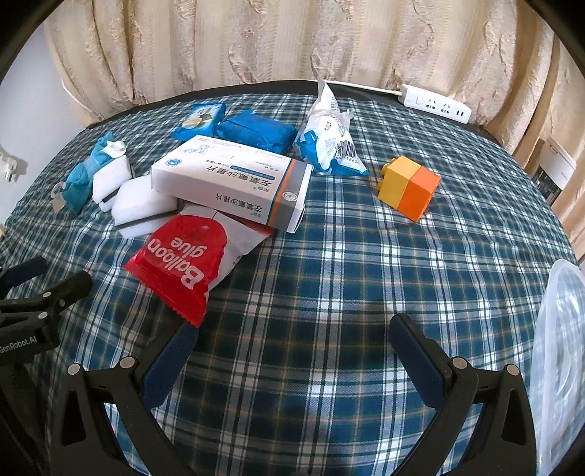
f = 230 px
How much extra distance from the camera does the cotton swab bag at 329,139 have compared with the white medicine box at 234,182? 3.2 cm
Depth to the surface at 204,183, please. 12.0 cm
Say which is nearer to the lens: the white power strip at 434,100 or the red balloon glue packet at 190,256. the red balloon glue packet
